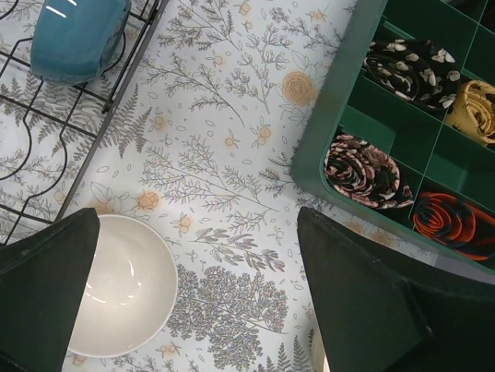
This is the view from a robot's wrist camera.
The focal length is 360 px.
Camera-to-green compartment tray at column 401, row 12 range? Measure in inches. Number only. 16.2
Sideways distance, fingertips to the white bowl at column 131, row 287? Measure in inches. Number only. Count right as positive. -2.6
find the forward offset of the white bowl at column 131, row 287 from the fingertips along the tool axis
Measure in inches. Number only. 2.3
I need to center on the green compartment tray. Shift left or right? right
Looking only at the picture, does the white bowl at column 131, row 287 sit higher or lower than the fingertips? lower
